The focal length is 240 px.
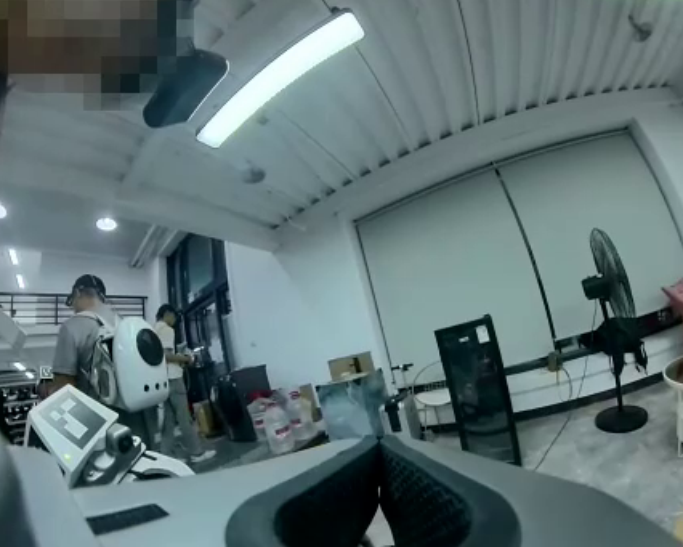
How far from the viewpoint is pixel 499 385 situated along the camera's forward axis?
45.93 inches

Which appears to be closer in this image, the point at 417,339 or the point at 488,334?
the point at 488,334

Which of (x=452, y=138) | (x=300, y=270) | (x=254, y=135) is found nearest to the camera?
(x=254, y=135)

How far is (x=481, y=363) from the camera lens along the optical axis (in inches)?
49.45

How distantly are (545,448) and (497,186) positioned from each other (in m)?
2.48

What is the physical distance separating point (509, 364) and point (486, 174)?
6.706ft

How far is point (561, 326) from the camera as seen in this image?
66.67 inches

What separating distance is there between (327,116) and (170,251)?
20.886 ft

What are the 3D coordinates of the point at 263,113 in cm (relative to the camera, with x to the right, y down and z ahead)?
(-63.3, -127.2, 179.7)

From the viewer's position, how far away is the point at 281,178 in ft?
8.47

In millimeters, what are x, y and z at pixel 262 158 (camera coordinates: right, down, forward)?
(-760, -1099, 2249)

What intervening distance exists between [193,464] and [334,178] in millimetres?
3341

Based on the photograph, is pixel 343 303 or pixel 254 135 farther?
pixel 343 303

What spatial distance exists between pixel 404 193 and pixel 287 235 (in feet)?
5.33

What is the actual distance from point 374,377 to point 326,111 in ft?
7.88

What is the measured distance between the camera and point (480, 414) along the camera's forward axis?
120.0 centimetres

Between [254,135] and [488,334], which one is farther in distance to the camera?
[254,135]

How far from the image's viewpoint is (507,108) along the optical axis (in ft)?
6.31

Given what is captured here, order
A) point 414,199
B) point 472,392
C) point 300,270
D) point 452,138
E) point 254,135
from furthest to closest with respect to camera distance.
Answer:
point 300,270 → point 414,199 → point 452,138 → point 254,135 → point 472,392

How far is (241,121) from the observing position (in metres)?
1.44

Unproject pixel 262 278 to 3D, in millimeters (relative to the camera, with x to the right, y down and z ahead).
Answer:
(-1172, 53, 3575)

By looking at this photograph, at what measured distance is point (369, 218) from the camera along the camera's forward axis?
2.98 meters

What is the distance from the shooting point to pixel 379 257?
9.282ft
